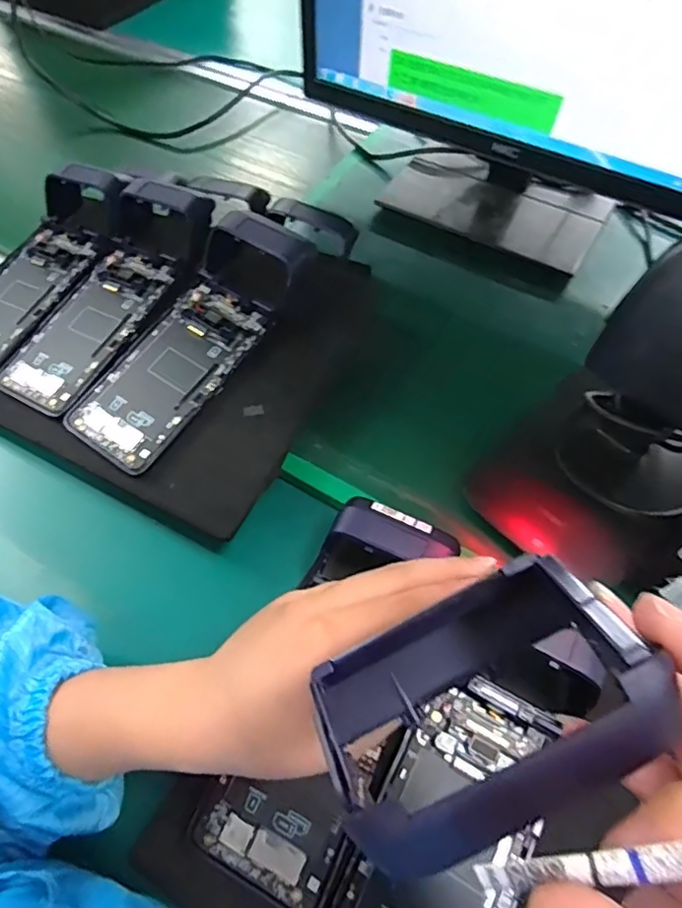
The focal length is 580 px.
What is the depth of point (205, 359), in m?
0.401
